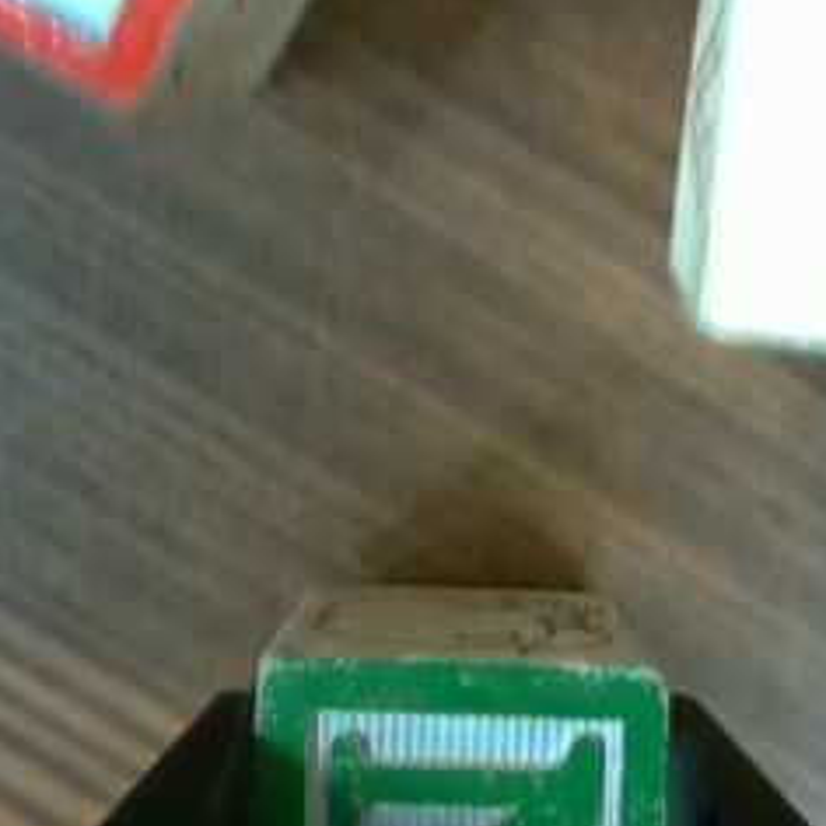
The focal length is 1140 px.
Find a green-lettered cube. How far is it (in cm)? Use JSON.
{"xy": [460, 705], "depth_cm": 7.8}
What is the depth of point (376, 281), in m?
0.109
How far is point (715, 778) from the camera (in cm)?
7.6
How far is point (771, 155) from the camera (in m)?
0.072
